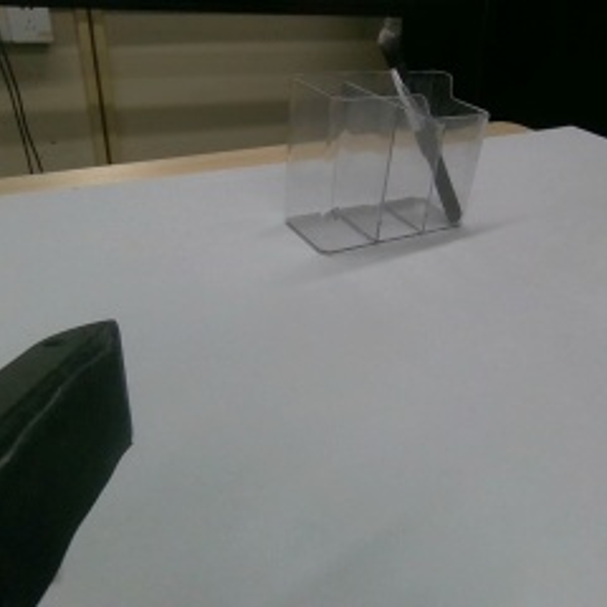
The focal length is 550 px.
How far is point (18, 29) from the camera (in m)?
1.199
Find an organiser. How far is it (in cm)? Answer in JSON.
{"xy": [383, 132], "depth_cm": 33.1}
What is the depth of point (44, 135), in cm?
133.5
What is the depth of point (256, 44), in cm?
152.9
